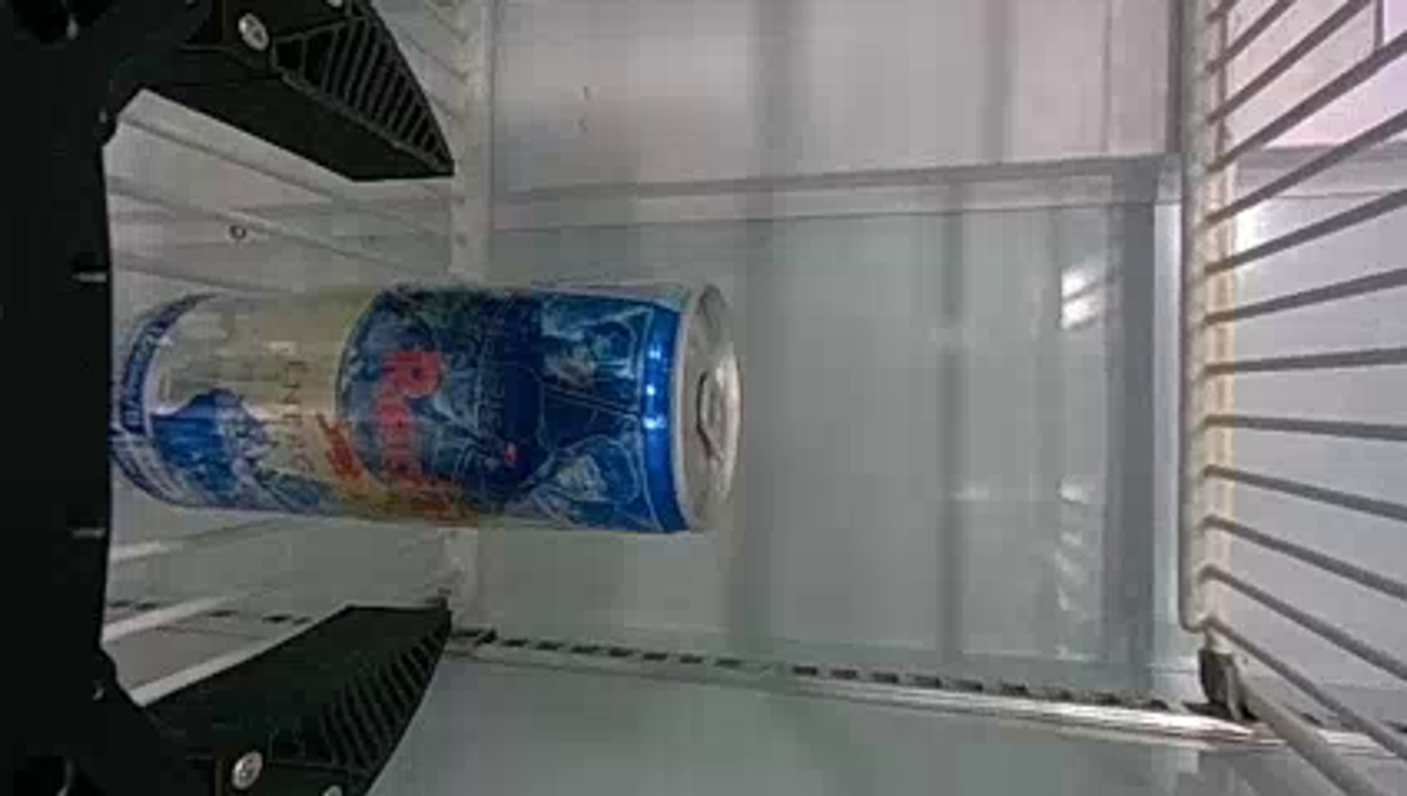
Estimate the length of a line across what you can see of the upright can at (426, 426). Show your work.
True span ≈ 4.6 cm
Edge pixels: (426, 286), (426, 515)
Span in the image = 515 − 286 = 229 px
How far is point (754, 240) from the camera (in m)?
0.290
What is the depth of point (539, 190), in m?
0.305
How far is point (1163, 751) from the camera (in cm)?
21.2
